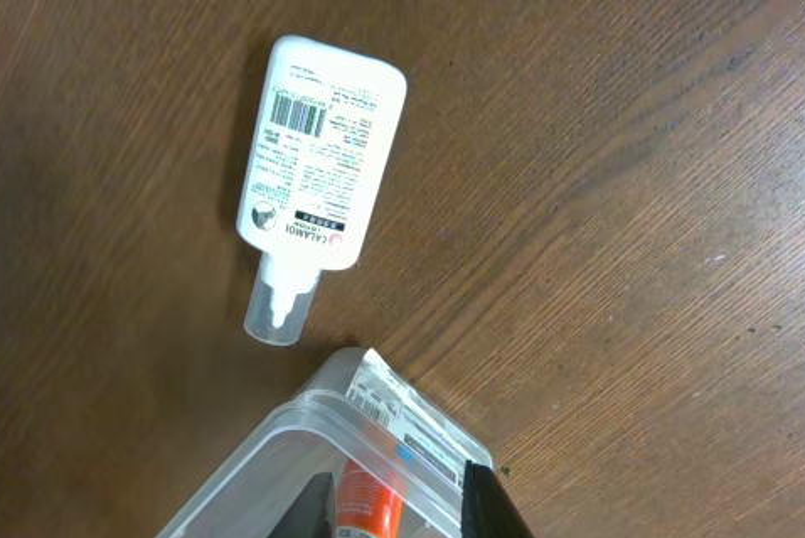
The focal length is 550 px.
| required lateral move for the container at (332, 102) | Left |
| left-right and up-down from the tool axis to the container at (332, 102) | Left: 0.020 metres; up: 0.052 metres |
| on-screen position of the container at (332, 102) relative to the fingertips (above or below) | Above |
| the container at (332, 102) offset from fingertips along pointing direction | 0.178 metres |
